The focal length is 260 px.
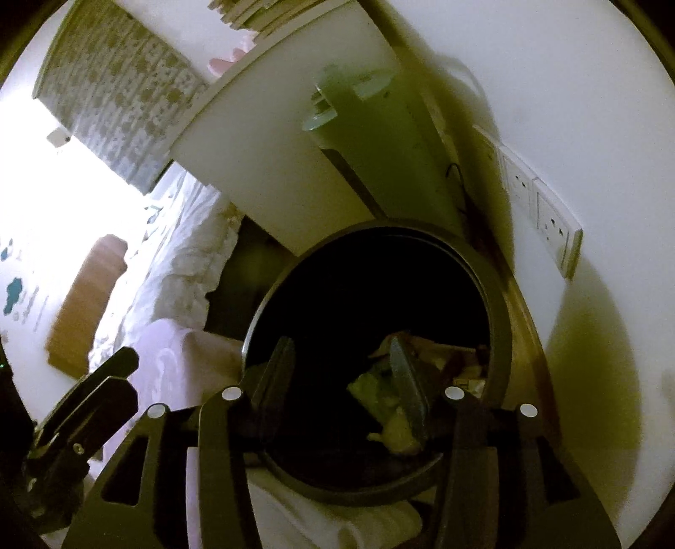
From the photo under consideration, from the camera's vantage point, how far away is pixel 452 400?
0.07 m

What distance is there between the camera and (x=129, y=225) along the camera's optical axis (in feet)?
7.18

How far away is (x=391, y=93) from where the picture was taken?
0.32 meters

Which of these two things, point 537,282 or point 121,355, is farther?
point 537,282

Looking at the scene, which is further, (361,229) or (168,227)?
(168,227)

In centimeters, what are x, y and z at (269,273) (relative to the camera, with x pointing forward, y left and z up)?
(115.1, 31.0, 3.6)

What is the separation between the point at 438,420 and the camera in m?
0.07

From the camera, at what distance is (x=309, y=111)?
498mm

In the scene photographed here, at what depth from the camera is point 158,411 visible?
6.4 cm

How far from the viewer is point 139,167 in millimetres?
1656

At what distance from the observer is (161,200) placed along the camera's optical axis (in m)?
1.99

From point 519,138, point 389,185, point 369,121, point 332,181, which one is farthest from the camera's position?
point 332,181

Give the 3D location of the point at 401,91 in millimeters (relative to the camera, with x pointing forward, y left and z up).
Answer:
(334, -103, 312)

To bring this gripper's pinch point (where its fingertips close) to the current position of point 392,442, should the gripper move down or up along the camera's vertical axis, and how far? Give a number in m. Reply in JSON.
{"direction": "down", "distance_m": 0.210}

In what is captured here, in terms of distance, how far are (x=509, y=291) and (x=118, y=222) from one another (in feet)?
11.13

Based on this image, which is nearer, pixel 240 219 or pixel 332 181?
pixel 332 181

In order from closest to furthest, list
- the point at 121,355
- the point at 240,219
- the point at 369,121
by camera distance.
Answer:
the point at 121,355 < the point at 369,121 < the point at 240,219

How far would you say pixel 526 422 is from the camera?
58 millimetres

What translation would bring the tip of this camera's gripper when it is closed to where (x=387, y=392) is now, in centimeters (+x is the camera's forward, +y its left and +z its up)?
(27.9, -8.2, -15.1)

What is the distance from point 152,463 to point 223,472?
23 millimetres

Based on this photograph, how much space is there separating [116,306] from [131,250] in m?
0.79

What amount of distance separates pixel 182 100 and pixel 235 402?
6.985ft

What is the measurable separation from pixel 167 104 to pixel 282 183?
166.4cm

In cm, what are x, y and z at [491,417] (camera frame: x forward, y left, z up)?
(6.5, -5.0, -4.4)

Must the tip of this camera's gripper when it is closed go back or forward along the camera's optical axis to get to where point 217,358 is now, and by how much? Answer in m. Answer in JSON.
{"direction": "forward", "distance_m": 0.184}

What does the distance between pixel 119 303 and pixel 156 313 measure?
173.9cm

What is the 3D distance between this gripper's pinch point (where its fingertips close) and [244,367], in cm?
21.0
